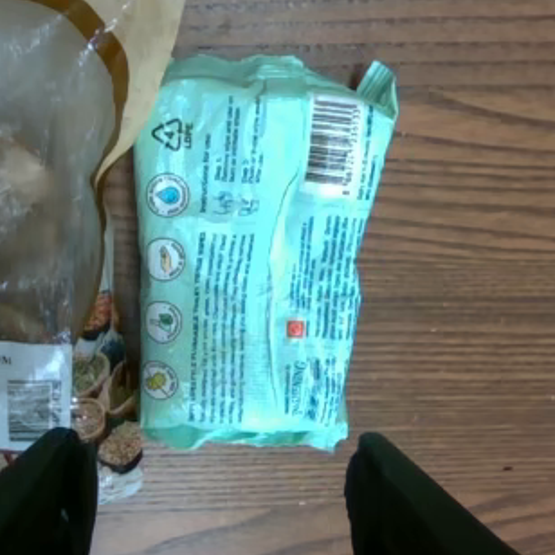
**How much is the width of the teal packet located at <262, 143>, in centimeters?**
6.3 cm.

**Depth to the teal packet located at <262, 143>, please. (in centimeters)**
16.9 cm.

